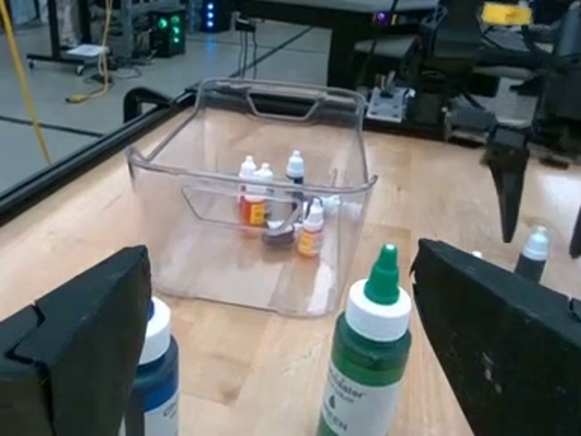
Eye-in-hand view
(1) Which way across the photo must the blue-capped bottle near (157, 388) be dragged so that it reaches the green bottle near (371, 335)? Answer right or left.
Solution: right
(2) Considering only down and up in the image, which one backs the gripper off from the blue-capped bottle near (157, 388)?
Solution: up
